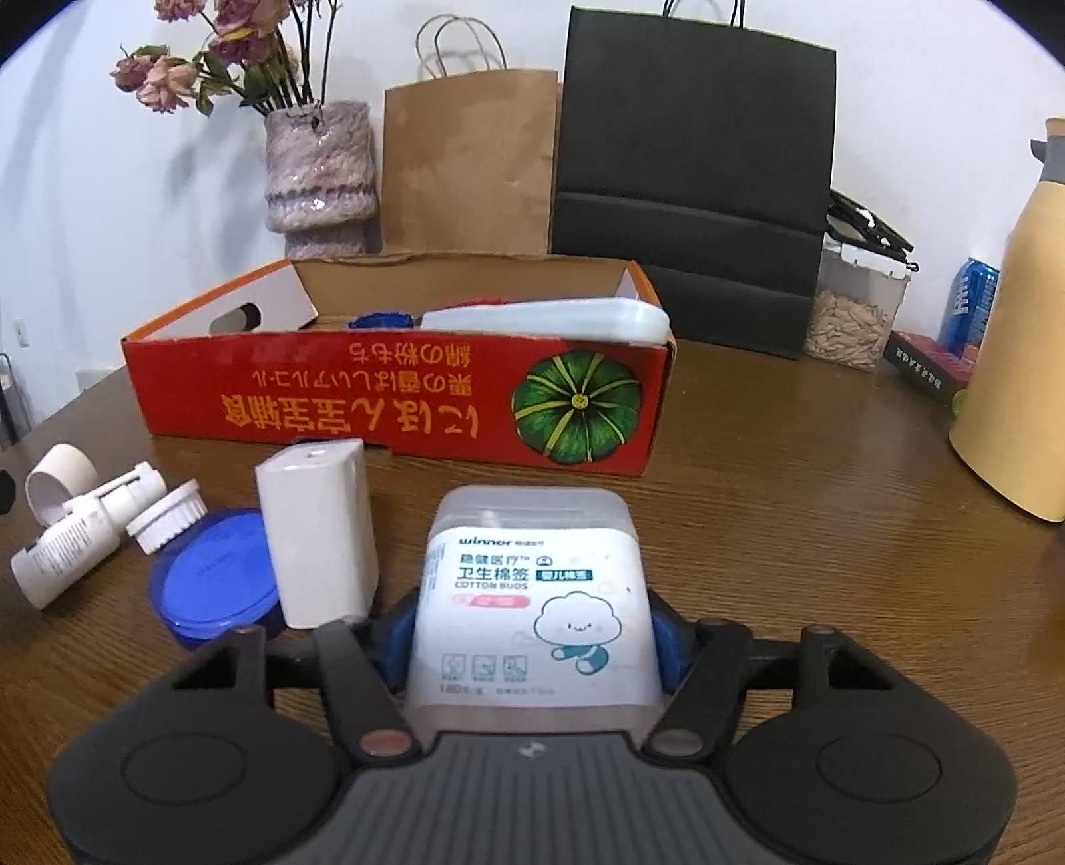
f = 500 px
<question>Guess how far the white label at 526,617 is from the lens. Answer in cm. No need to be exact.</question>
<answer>11 centimetres</answer>
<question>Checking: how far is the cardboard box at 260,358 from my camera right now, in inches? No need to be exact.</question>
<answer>9 inches</answer>
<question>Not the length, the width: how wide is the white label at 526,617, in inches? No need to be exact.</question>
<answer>2 inches</answer>
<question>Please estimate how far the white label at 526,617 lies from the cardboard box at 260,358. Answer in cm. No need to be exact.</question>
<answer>20 centimetres</answer>
